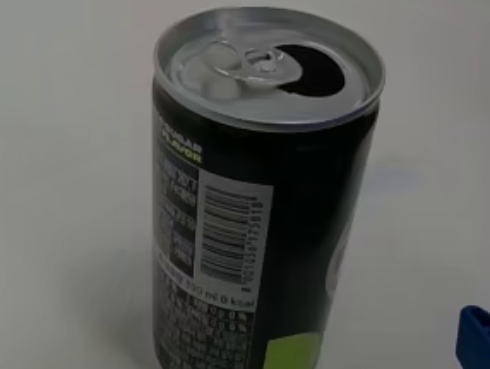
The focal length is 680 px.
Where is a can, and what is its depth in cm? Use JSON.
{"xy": [261, 151], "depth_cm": 13.7}
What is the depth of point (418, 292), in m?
0.233
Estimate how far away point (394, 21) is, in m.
0.400
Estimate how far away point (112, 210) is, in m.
0.260
